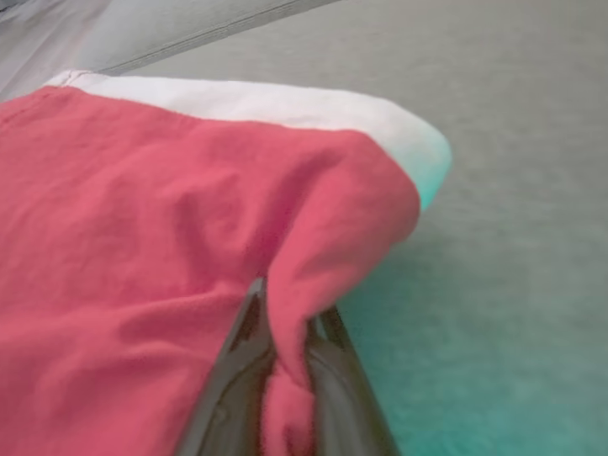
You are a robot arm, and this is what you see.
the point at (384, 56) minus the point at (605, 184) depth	8.3 cm
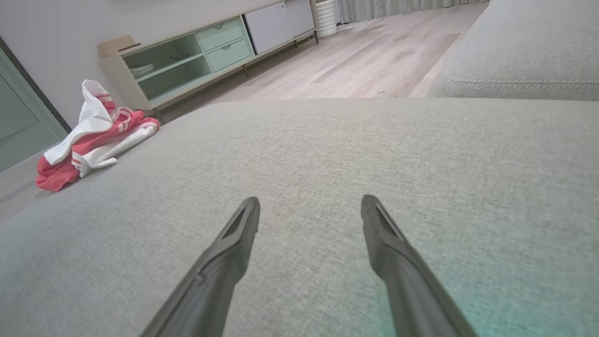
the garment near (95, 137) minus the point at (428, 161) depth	20.3 cm
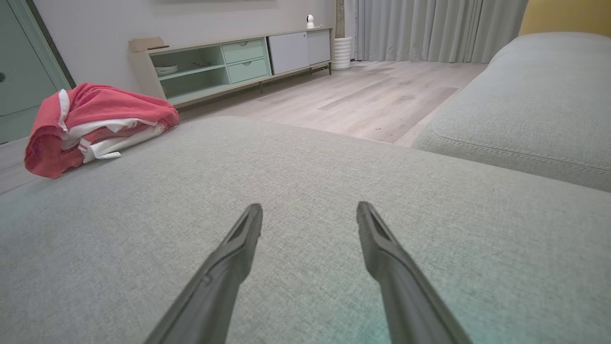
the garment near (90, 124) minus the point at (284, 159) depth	6.8 cm
